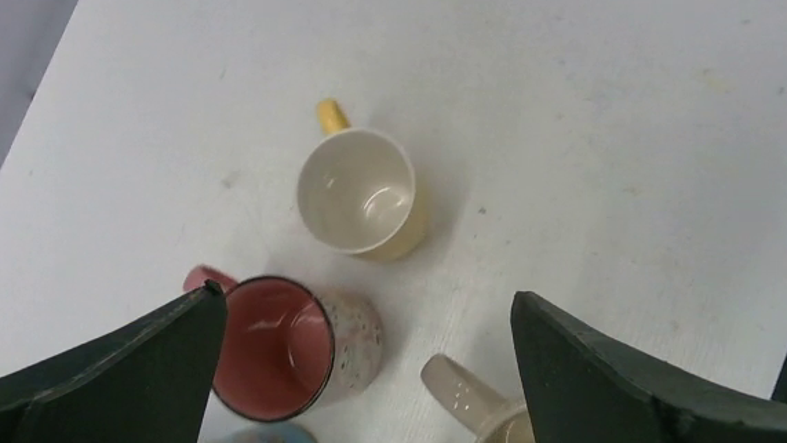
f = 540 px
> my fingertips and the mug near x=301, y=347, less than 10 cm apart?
nope
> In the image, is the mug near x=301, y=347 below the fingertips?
yep
